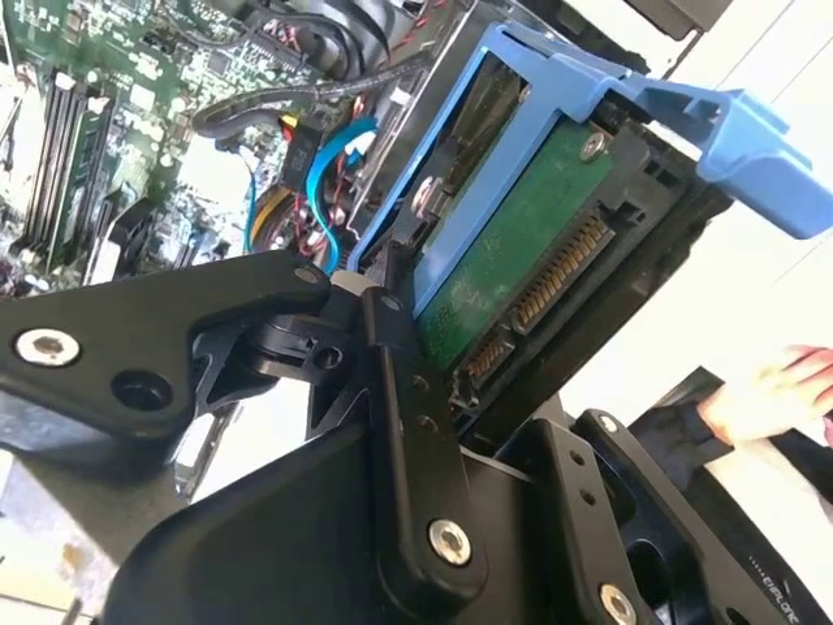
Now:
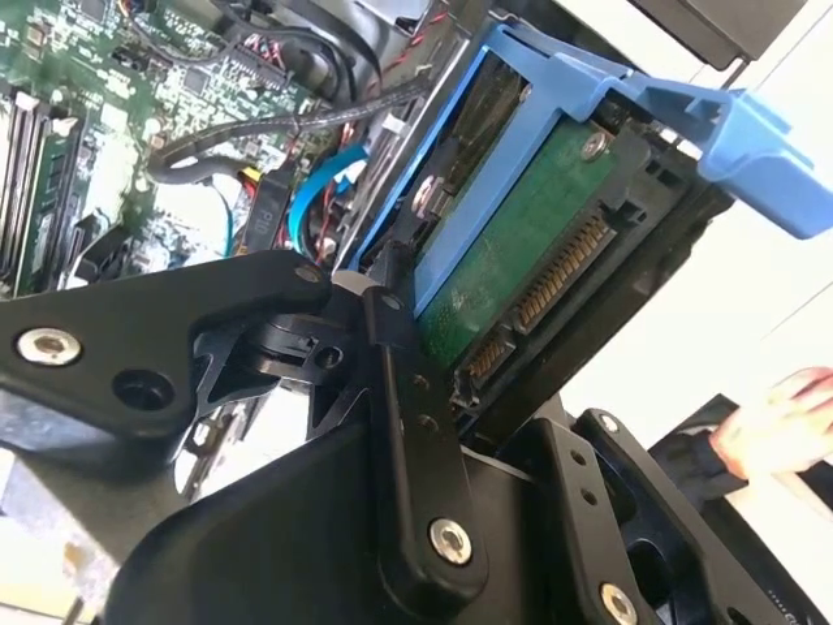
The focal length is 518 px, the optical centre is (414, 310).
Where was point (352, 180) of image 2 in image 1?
[361, 151]
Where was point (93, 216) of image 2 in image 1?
[120, 191]
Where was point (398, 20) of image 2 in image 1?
[405, 3]
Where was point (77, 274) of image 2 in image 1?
[111, 238]
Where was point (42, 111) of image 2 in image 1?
[78, 91]
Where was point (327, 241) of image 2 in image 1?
[338, 211]
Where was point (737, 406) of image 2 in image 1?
[723, 382]
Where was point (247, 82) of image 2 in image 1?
[266, 64]
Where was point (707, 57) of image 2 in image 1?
[665, 28]
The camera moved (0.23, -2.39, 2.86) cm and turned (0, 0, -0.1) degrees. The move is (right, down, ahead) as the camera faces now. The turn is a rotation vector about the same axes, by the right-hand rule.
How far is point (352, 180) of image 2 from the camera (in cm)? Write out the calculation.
In image 1: (361, 151)
Lens distortion: small
Without the rotation = (361, 151) rotated by (0, 0, 0.1) degrees = (361, 151)
Shift in y = 151 − 180 = -29 px
Pixels from centre = 151 − 310 = -159 px
Depth = (focal length × move down − pixels from centre × move ahead) / shift = (518 × (-2.39) − (-159) × 2.86) / (-29) = (-1238.02 − (-454.74)) / (-29) = -783.28 / (-29) = 27.0 cm
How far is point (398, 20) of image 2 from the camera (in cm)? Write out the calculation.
In image 1: (405, 3)
Lens distortion: small
Without the rotation = (405, 3) rotated by (0, 0, 0.1) degrees = (406, 3)
Shift in y = 3 − 20 = -17 px
Pixels from centre = 3 − 310 = -307 px
Depth = (focal length × move down − pixels from centre × move ahead) / shift = (518 × (-2.39) − (-307) × 2.86) / (-17) = (-1238.02 − (-878.02)) / (-17) = -360 / (-17) = 21.2 cm
